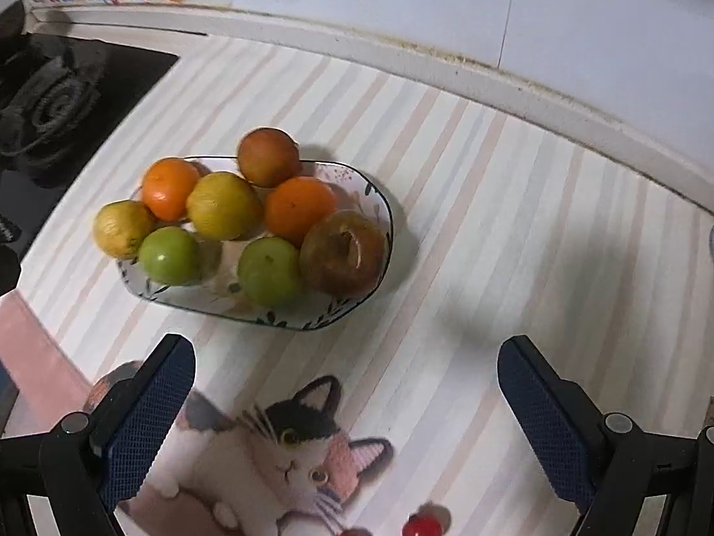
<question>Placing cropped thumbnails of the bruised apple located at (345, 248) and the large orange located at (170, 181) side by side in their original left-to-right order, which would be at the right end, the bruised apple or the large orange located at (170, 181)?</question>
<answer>The bruised apple.</answer>
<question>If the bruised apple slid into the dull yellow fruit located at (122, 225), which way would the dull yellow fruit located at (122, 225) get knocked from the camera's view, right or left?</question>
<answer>Left.</answer>
